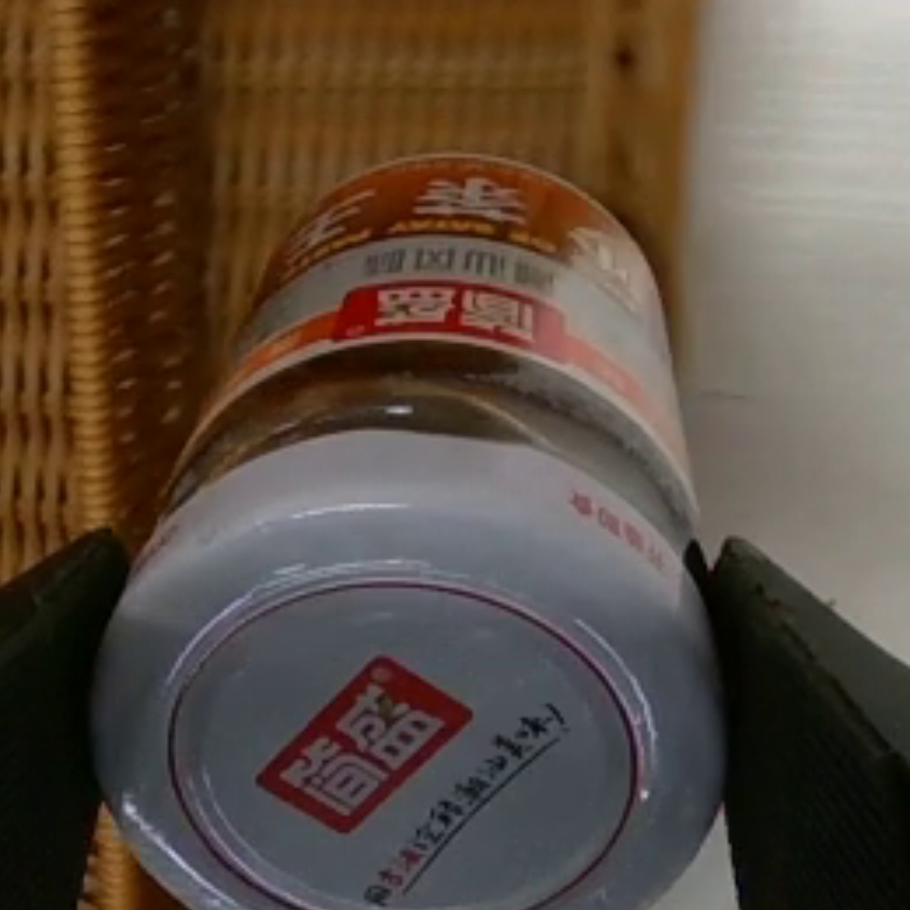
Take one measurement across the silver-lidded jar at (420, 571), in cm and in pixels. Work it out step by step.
Actual size ≈ 5.6 cm
Edges: (117, 613), (692, 535)
Size in the image = √((692 - 117)² + (613 - 535)²) = 580 px
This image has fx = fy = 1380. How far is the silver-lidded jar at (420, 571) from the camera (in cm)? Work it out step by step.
Distance = focal length × actual size / size in the image = 1380 × 5.6 / 580 = 13.3 cm
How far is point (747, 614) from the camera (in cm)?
12.6
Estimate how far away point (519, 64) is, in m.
0.268
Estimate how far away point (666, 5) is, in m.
0.206
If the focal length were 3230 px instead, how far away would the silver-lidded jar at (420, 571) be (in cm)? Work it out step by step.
Distance = focal length × actual size / size in the image = 3230 × 5.6 / 580 = 31.2 cm
